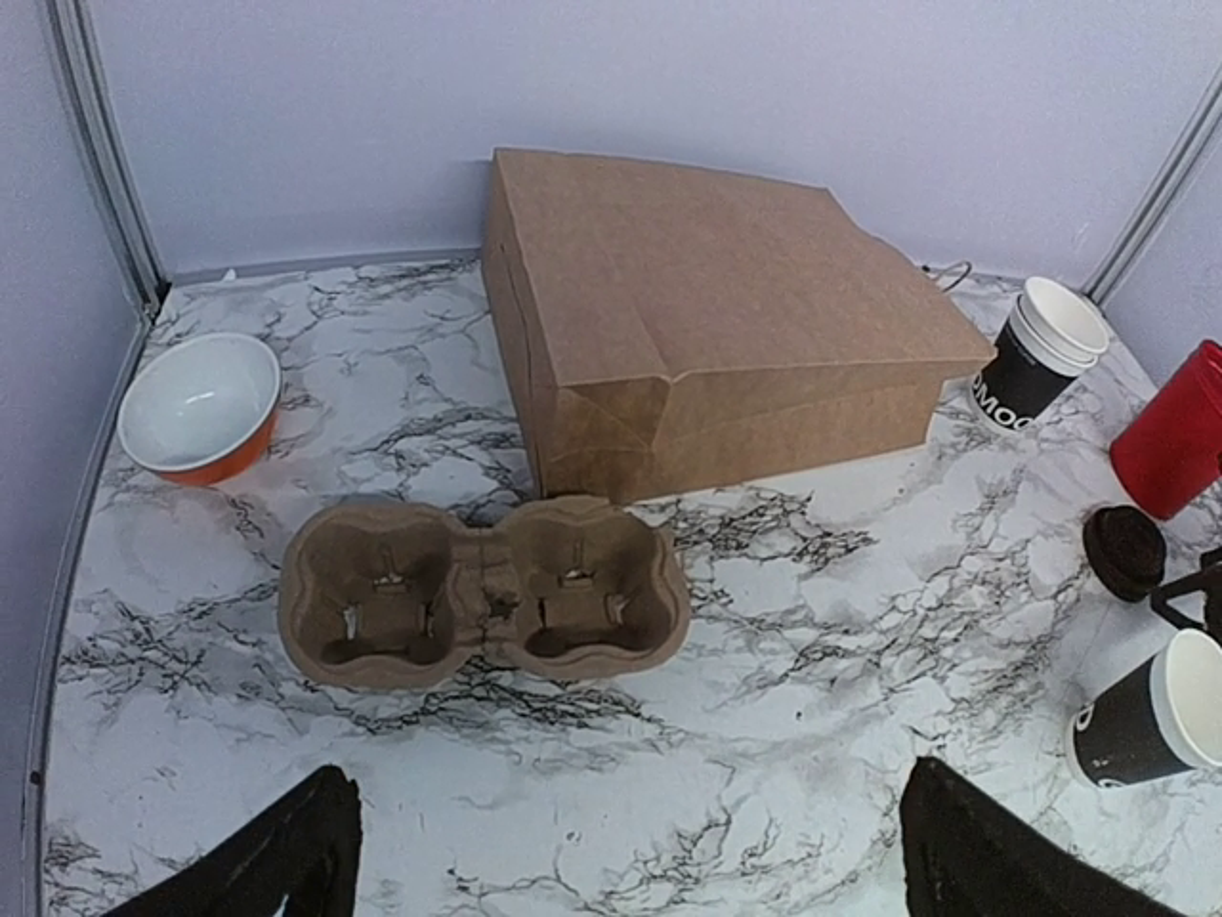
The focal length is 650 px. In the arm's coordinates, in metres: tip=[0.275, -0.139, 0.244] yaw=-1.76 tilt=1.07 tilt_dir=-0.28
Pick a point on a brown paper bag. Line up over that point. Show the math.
Brown paper bag: at (707, 316)
Spot straight below the gripper: (555, 857)
Gap right in the picture: about 0.067 m
Gap up in the picture: about 0.272 m
Picture right, in the arm's axes = (cos(yaw), sin(yaw)) = (cos(-1.76), sin(-1.76)) = (-0.188, -0.982)
Picture up, in the arm's axes = (-sin(yaw), cos(yaw)) = (0.982, -0.188)
Move = gap right * picture right + gap up * picture up = 0.067 * (-0.188, -0.982) + 0.272 * (0.982, -0.188) = (0.255, -0.117) m
Goal = tip + move = (0.275, -0.139) + (0.255, -0.117) = (0.530, -0.256) m
Distance to move = sqrt(0.255^2 + (-0.117)^2) = 0.281 m
Lined up to begin with (within 0.02 m)? 0.281 >= 0.02, so no
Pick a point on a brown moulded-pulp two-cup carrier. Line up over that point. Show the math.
Brown moulded-pulp two-cup carrier: at (482, 602)
Spot straight below the gripper: (555, 857)
Gap right in the picture: about -0.044 m
Gap up in the picture: about 0.121 m
Picture right, in the arm's axes = (cos(yaw), sin(yaw)) = (cos(-1.76), sin(-1.76)) = (-0.188, -0.982)
Picture up, in the arm's axes = (-sin(yaw), cos(yaw)) = (0.982, -0.188)
Move = gap right * picture right + gap up * picture up = -0.044 * (-0.188, -0.982) + 0.121 * (0.982, -0.188) = (0.127, 0.020) m
Goal = tip + move = (0.275, -0.139) + (0.127, 0.020) = (0.402, -0.119) m
Distance to move = sqrt(0.127^2 + 0.020^2) = 0.129 m
Lined up to begin with (within 0.02 m)? 0.129 >= 0.02, so no
